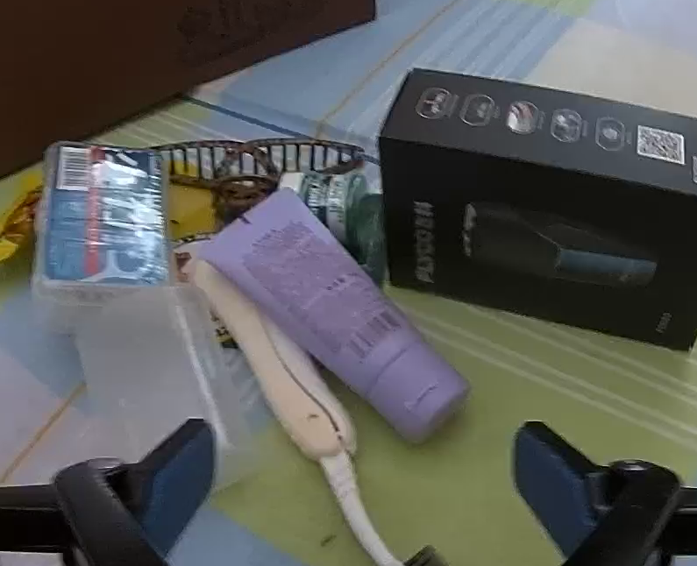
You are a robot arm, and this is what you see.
Where in the image do you see the purple tube, and how far from the camera (in cm)? If it isn't there, say "None".
Answer:
[338, 308], 22.4 cm
So how far away from us is the point at [575, 200] in this picture?
Answer:
19.9 cm.
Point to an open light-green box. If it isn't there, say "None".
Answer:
None
Given the black box at [566, 204] and the point at [384, 282], return the one closer to the camera. If it isn't there, say "None".
Answer:
The black box at [566, 204].
the depth at the big brown box at [84, 38]? If it isn't there, say "None".
Answer:
30.6 cm.
